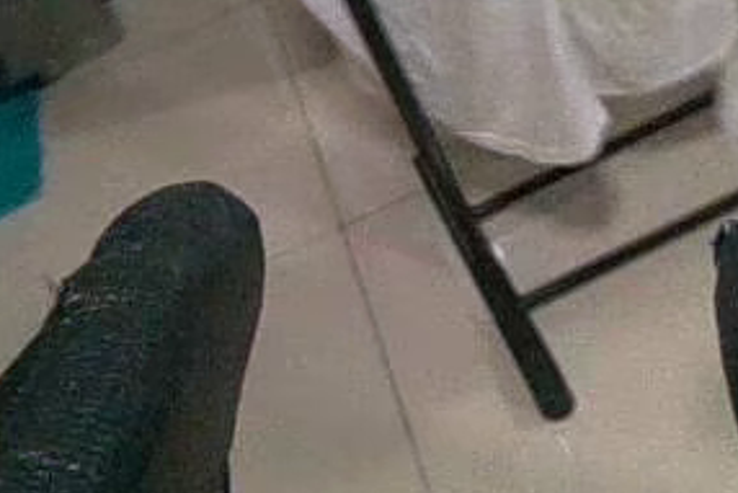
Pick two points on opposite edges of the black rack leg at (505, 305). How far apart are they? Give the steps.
Physical size ~ 26.0 cm
Edges: (433, 164), (563, 417)
Size in pixels = sqrt((563 - 433)**2 + (417 - 164)**2) = 284 px
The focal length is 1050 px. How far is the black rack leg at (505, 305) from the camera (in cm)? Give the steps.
Depth = focal length * physical size / size in pixels = 1050 * 26.0 / 284 = 96.1 cm
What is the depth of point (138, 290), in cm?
7.6
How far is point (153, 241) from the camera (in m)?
0.086
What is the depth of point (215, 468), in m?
0.083
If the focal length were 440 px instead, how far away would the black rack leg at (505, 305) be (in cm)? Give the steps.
Depth = focal length * physical size / size in pixels = 440 * 26.0 / 284 = 40.3 cm
